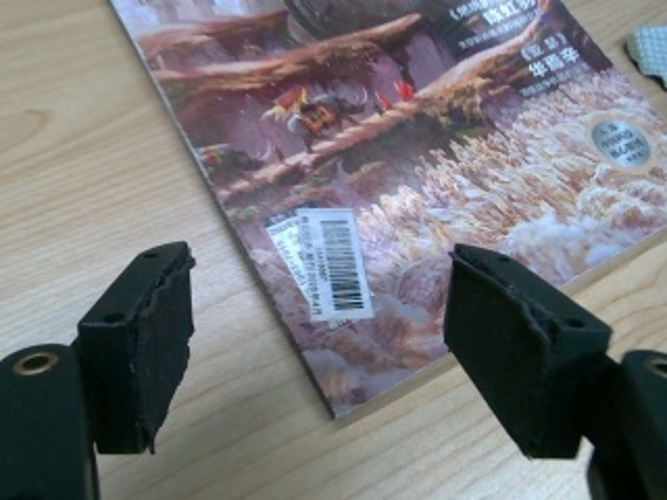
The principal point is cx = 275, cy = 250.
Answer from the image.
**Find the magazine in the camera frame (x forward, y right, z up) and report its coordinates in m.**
(0.174, 0.050, 0.047)

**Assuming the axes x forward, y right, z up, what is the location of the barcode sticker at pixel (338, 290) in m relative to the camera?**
(0.141, 0.020, -0.012)

